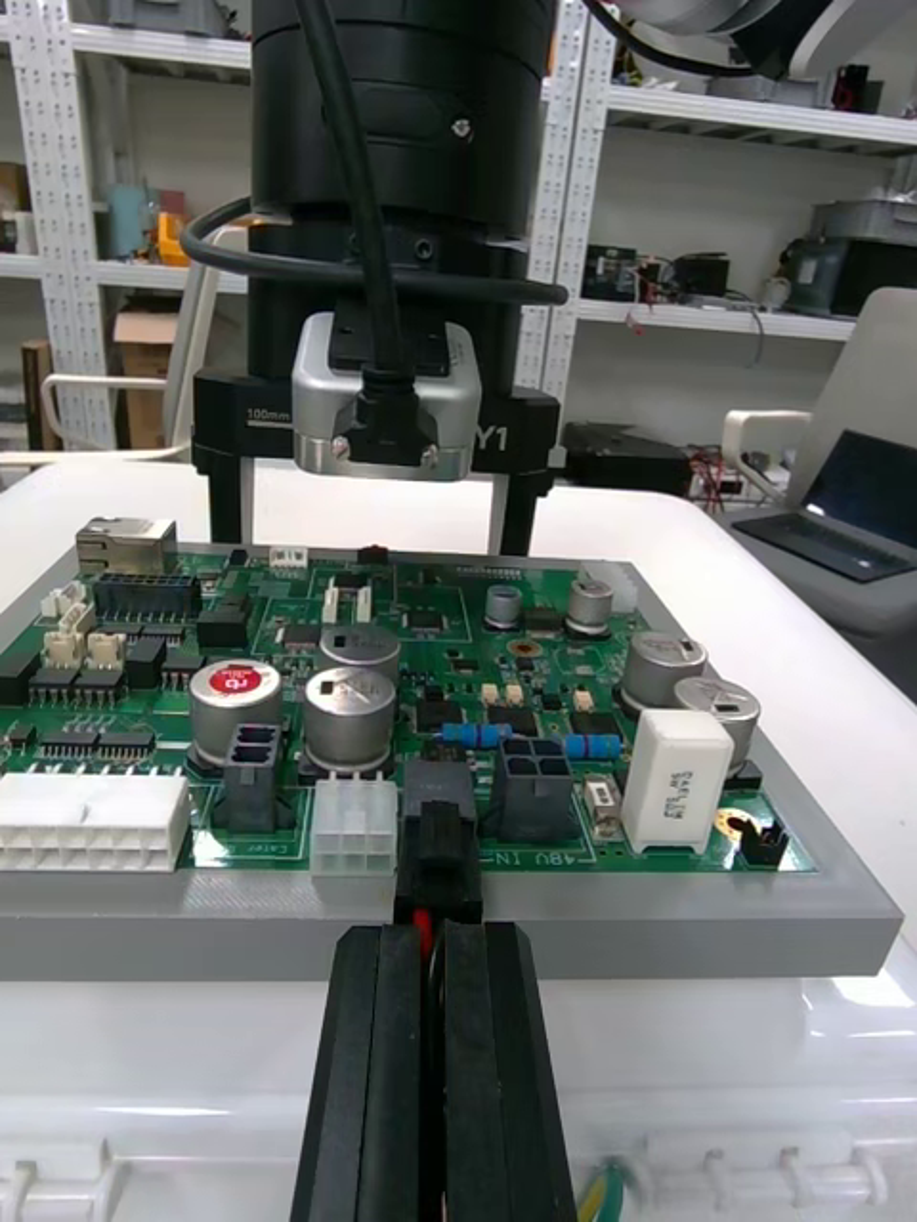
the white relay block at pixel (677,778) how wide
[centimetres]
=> around 1.6 cm
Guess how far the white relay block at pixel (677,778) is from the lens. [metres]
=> around 0.128 m
